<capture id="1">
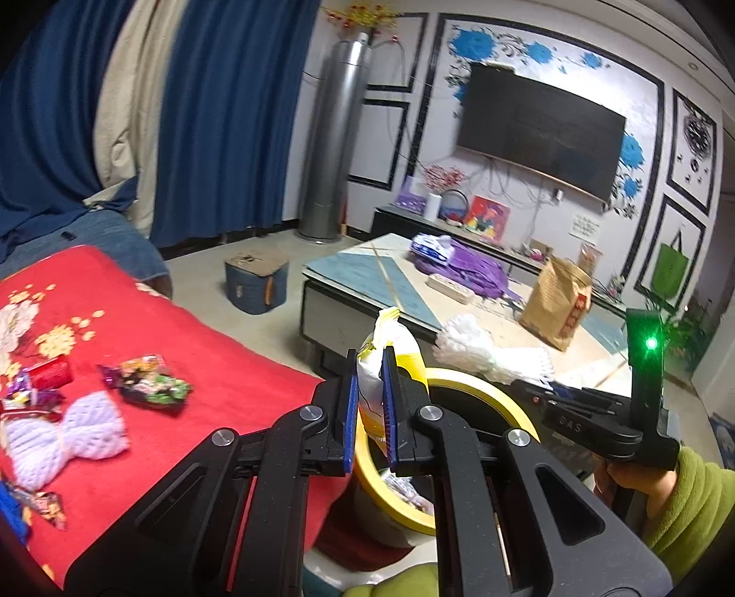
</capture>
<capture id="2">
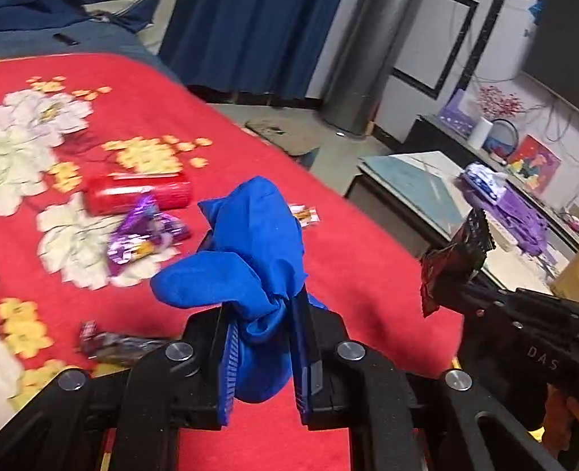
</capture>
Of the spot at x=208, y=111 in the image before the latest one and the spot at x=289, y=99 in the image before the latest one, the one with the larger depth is the spot at x=289, y=99 in the image before the latest one.
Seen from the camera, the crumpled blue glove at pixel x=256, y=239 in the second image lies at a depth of 0.10 m.
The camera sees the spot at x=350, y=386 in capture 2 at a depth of 0.07 m.
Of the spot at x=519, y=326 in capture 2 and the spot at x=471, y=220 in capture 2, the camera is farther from the spot at x=471, y=220 in capture 2.
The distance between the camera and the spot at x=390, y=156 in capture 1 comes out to 2.21 m.
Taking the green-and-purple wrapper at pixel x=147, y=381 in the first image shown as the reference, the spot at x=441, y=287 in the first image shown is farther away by 0.71 m.
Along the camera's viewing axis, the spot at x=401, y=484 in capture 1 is 0.41 m out.
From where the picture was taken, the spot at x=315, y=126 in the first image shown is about 2.10 m away.
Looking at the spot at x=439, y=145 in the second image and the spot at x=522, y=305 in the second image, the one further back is the spot at x=439, y=145 in the second image.
